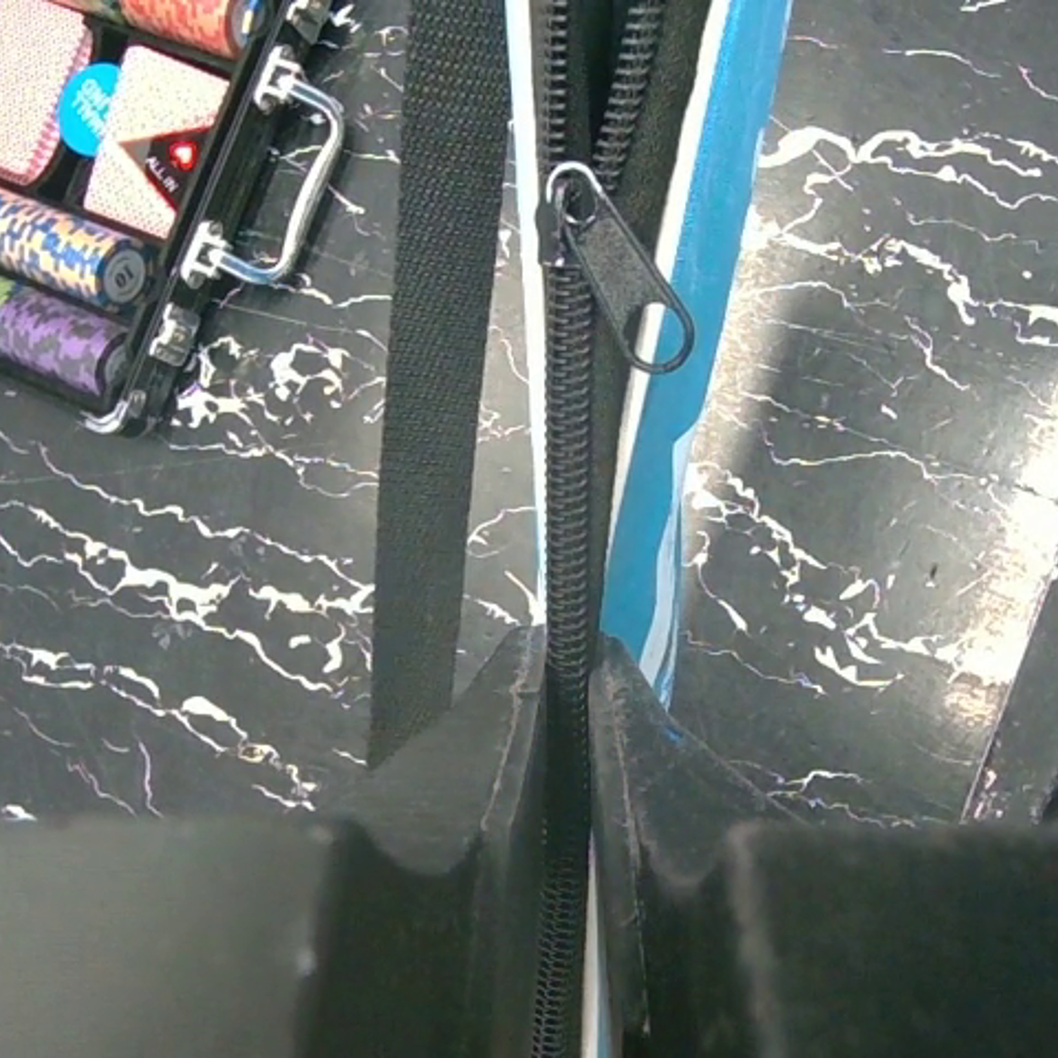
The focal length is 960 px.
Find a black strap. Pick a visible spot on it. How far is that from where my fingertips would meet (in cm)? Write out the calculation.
Where the fingertips would meet: at (565, 652), depth ≈ 14.9 cm
Black strap: at (457, 109), depth ≈ 12.5 cm
Forward = object depth - fingertip depth = 12.5 - 14.9 = -2.4 cm
Right of the fingertips ≈ -1.4 cm
Down from the fingertips ≈ -7.4 cm
Total distance = sqrt(forward^2 + right^2 + down^2) = sqrt((-2.4)^2 + (-1.4)^2 + (-7.4)^2) = 7.9 cm
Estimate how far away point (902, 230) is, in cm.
44.2
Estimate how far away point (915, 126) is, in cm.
44.4
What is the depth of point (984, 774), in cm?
42.2
